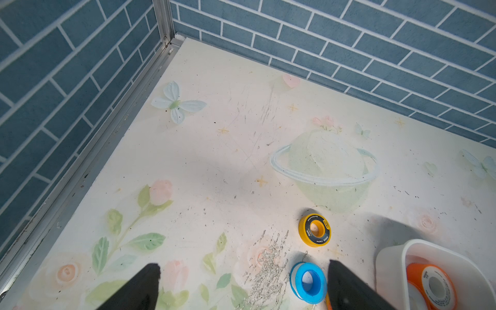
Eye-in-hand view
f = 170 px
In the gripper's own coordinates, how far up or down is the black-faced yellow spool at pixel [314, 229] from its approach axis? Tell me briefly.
Go 0.163m down.
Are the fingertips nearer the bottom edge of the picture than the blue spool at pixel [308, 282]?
No.
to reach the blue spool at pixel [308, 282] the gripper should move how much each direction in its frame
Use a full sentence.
The end effector reaches the blue spool at pixel [308, 282] with its fingertips after moving 0.113m to the right, 0.212m down and 0.119m forward.
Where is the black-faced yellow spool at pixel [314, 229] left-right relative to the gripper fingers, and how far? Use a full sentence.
The lateral offset of the black-faced yellow spool at pixel [314, 229] from the gripper fingertips is 0.138m to the right.
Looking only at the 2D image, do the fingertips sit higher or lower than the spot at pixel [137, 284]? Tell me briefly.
In the 2D image, the fingertips appear higher than the spot at pixel [137, 284].
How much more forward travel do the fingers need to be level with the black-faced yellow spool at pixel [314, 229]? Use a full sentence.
The forward distance from the fingertips along the gripper's pointing direction to the black-faced yellow spool at pixel [314, 229] is 0.183m.
